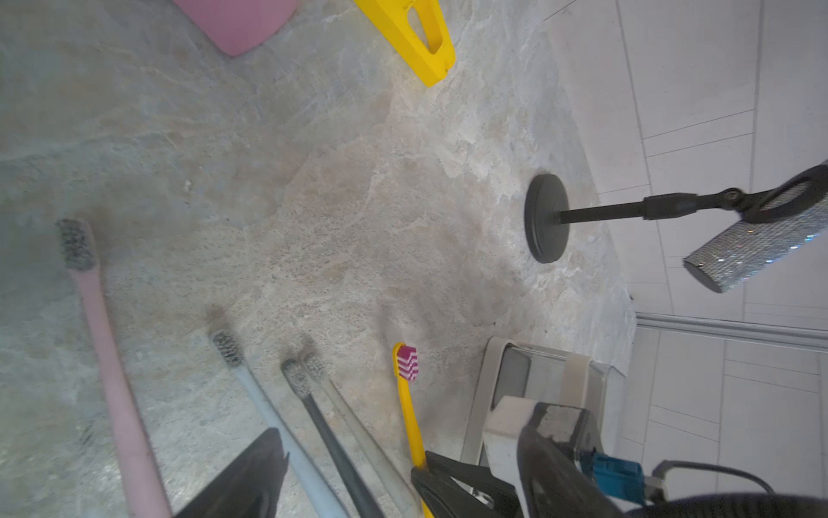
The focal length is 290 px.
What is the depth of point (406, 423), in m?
0.23
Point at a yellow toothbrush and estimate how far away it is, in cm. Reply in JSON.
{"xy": [406, 367], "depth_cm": 22.2}
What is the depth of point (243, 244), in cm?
15.9
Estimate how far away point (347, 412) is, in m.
0.20
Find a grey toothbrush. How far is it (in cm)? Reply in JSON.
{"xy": [300, 461], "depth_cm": 18.1}
